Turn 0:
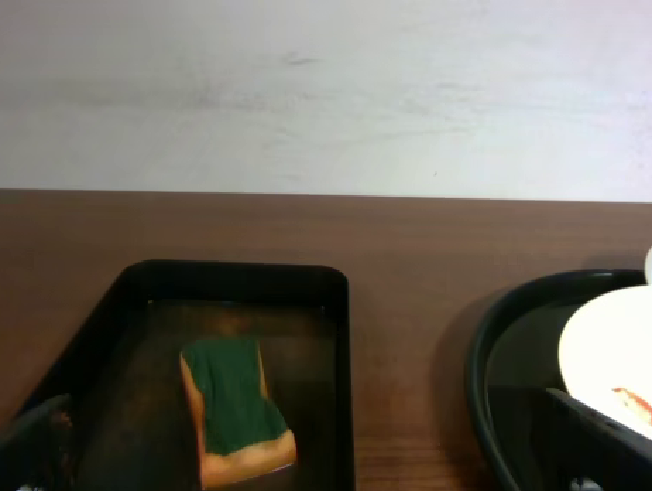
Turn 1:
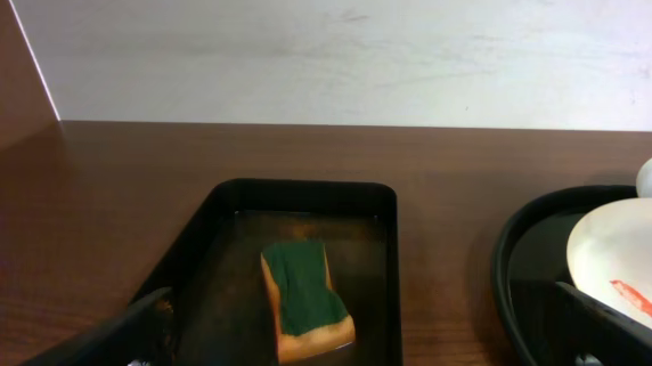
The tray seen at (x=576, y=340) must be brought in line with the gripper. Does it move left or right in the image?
left
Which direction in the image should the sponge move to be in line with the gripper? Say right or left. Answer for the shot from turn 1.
right
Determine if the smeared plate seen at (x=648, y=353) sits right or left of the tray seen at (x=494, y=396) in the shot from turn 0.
right
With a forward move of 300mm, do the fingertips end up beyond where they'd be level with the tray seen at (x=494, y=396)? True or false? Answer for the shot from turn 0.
true
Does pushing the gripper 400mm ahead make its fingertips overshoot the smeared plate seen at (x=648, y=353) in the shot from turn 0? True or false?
true
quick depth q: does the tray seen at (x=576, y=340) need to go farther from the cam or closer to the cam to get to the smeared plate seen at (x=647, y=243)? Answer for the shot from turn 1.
farther
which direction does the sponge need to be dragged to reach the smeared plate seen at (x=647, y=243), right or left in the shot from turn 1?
right
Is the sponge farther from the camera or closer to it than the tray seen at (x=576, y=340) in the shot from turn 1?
farther
